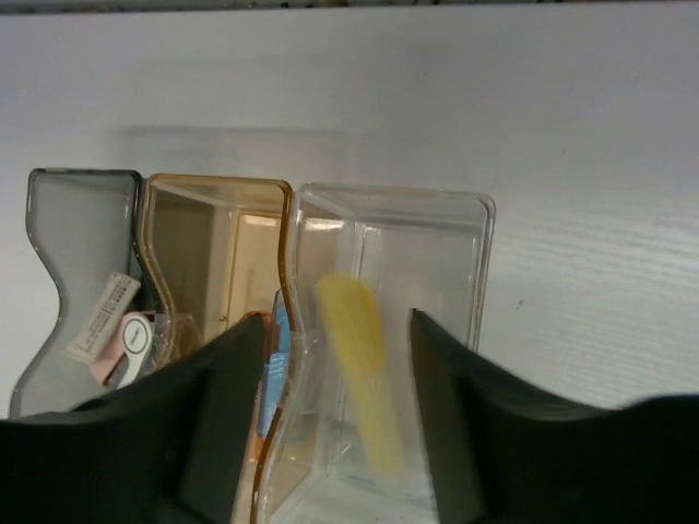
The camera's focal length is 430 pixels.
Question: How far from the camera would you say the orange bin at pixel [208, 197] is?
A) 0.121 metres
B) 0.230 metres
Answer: B

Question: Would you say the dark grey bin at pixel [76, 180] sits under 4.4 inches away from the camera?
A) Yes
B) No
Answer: B

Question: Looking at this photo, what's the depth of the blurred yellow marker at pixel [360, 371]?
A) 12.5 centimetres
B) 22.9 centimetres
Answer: B

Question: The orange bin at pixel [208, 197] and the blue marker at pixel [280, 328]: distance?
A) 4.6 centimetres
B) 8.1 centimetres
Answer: B

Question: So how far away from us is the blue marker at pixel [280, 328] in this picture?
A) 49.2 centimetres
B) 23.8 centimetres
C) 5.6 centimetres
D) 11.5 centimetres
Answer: B

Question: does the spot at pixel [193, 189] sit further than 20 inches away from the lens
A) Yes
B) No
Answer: B

